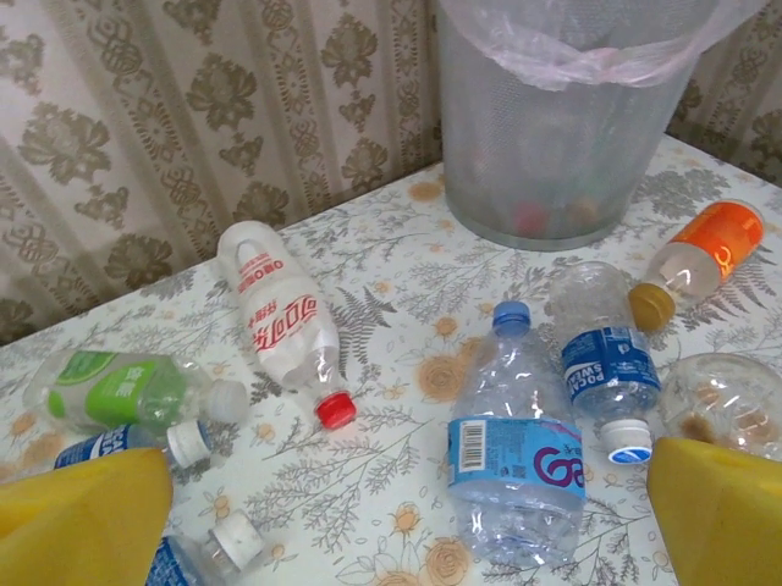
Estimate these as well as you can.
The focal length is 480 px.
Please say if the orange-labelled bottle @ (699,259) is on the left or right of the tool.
right
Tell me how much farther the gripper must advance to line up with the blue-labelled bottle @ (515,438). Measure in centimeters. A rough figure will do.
17
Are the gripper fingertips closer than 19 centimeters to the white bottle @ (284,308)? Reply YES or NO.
NO.
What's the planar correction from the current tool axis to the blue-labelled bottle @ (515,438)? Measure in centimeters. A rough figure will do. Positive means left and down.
[-8, 15]
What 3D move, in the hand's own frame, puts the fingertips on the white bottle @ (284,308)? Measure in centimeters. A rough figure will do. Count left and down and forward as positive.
[10, 12, 30]
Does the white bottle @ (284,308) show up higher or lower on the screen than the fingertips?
Higher.
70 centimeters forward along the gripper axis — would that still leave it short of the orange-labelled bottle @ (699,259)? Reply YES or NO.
NO.
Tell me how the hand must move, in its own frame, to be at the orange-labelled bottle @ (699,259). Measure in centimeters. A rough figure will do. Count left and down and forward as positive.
[-26, 8, 32]
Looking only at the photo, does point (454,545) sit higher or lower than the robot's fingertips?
Lower.
